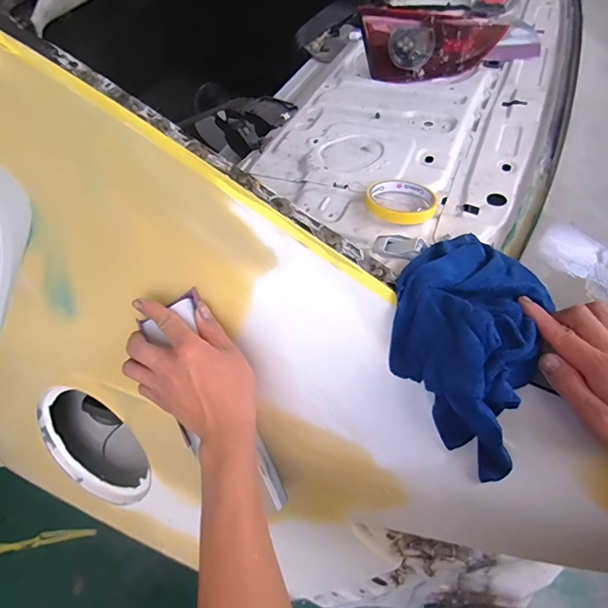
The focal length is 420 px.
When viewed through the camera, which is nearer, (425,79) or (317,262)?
(317,262)

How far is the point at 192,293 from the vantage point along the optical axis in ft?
1.401

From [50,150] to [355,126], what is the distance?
0.414 m

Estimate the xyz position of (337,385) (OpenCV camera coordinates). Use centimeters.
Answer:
(3.4, 8.1, 41.5)

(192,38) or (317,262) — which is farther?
(192,38)

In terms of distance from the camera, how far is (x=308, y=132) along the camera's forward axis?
64.0 cm

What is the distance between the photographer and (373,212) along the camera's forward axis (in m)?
0.500

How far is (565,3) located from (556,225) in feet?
2.281

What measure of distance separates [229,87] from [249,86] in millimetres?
89

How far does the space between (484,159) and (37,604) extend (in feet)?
6.120

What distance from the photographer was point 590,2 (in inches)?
31.59

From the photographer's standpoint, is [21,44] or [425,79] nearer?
[21,44]

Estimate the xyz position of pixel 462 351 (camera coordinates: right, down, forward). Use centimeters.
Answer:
(13.5, 4.1, 35.1)

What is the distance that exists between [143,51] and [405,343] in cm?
137.3

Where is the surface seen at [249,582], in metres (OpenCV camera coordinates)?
(-0.038, 0.195, 0.297)

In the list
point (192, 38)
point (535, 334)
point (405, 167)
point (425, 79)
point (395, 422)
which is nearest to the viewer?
point (535, 334)

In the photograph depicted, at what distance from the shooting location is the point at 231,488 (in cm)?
33.4

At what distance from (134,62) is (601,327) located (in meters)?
1.473

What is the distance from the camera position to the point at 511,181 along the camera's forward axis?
538 mm

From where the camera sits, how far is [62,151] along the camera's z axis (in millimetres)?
433

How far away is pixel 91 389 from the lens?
0.508 meters

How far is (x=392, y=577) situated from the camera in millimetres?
515

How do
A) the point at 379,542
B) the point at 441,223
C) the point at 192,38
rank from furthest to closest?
1. the point at 192,38
2. the point at 441,223
3. the point at 379,542
